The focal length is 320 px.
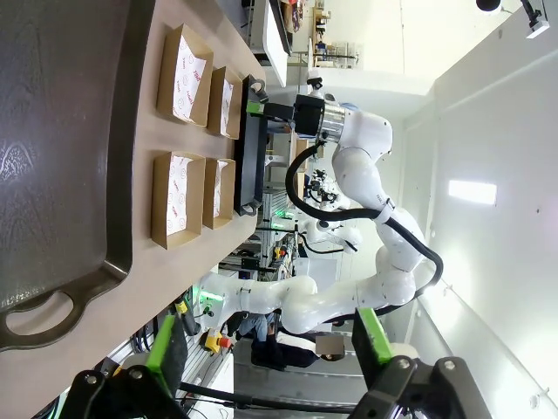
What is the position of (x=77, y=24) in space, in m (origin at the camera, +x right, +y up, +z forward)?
(-0.199, 0.187, 0.226)

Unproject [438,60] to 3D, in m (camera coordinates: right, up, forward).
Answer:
(2.426, 2.322, 3.975)

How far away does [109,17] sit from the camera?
0.884ft

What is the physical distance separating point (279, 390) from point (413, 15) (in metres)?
5.908

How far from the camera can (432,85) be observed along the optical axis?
390.3cm

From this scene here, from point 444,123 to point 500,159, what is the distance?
1373 mm

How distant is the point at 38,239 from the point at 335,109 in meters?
0.623

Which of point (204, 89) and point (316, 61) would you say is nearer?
point (204, 89)

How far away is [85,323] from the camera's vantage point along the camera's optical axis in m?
0.297

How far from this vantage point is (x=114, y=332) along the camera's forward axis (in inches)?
13.97

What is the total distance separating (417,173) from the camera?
436.0 centimetres

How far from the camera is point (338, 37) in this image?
4.295 meters

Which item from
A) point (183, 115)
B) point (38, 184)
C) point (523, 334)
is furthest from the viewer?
point (523, 334)

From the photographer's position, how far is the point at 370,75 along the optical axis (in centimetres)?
416.5

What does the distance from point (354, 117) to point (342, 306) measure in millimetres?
567

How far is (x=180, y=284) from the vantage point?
55.2cm

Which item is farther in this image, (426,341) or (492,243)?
(426,341)

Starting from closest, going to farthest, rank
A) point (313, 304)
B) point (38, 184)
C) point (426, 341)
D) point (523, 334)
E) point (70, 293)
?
point (38, 184) → point (70, 293) → point (313, 304) → point (523, 334) → point (426, 341)

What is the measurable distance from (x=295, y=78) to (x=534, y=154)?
322.5 centimetres

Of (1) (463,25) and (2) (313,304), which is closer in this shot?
(2) (313,304)

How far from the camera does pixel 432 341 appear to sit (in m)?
3.273

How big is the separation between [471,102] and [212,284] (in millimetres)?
3301

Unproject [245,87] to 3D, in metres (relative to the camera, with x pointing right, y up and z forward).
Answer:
(-0.091, 0.347, 0.821)
